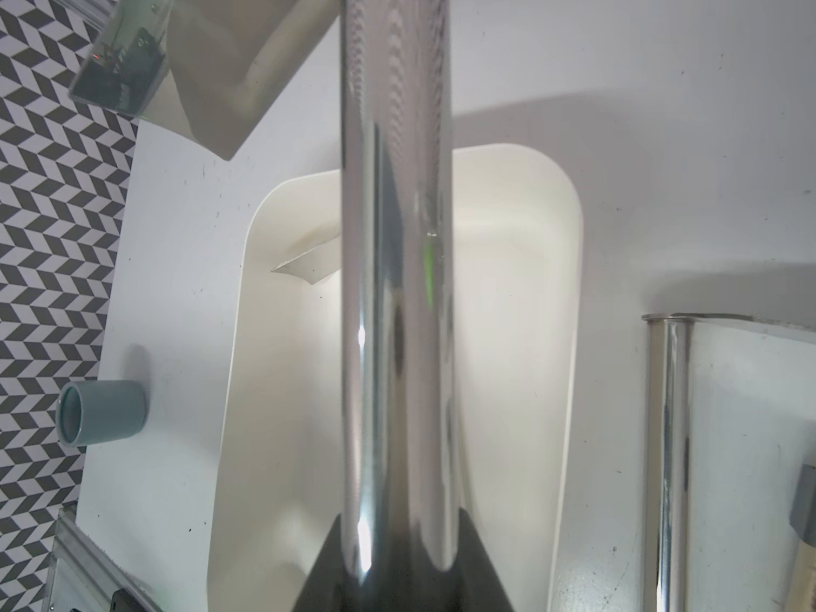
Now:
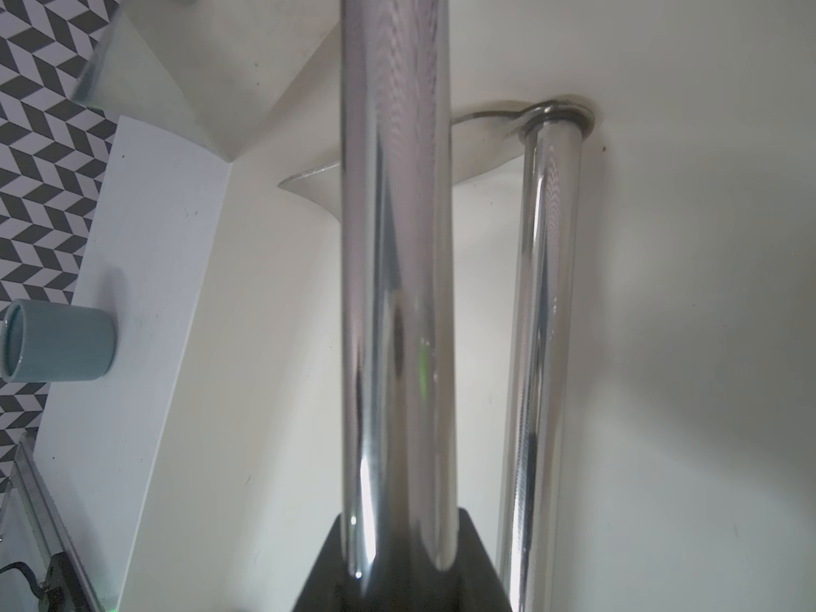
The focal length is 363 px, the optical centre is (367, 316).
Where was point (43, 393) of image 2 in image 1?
[77, 468]
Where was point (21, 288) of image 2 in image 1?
[53, 381]
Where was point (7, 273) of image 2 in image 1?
[41, 370]
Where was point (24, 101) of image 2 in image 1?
[47, 235]
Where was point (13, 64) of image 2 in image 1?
[39, 210]
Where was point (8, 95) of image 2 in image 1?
[36, 233]
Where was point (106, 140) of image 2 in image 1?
[110, 250]
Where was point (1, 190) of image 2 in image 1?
[34, 305]
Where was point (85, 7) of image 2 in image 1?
[88, 159]
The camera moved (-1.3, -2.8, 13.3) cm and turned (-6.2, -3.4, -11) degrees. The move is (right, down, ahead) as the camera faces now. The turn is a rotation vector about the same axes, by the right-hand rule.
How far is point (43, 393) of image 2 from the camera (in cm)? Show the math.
Match in image 1: (77, 468)
Lens distortion: small, but non-square pixels can throw off triangulation
Depth ≈ 53.8 cm
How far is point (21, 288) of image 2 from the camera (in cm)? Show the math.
Match in image 1: (53, 381)
Lens distortion: small
With the camera's turn undone = (53, 381) rotated by (6.2, 3.4, 11) degrees = (88, 284)
Shift in x = 88 - 21 = 67 px
Pixels from centre = 88 - 367 = -279 px
Depth = (focal length * move right - pixels from centre * move ahead) / shift = (363 * (-1.3) - (-279) * 13.3) / 67 = (-471.9 - (-3710.7)) / 67 = 3238.8 / 67 = 48.3 cm
